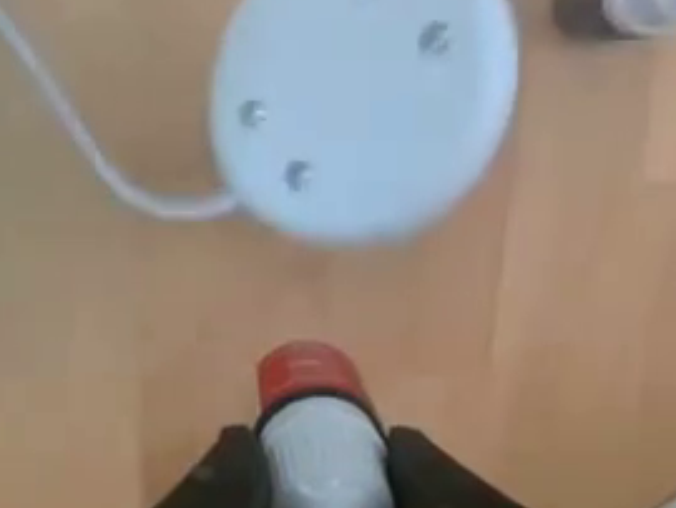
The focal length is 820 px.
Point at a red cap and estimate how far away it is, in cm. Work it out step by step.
Pixel: (305, 378)
Opposite edges: (257, 380), (357, 376)
Size in pixels = sqrt((357 - 257)**2 + (380 - 376)**2) = 100 px
True size ~ 1.5 cm
Depth = focal length * true size / size in pixels = 820 * 1.5 / 100 = 12.3 cm
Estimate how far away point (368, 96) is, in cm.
16.9
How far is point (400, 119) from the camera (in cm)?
16.6
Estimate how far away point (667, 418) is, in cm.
23.5
